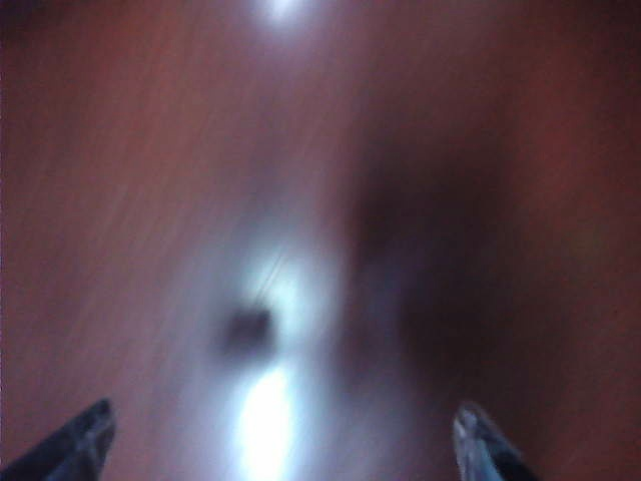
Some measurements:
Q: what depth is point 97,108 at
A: Somewhere near 21.2cm.
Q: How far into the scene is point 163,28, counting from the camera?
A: 21.0cm or so.
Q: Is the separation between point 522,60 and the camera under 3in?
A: Nope.
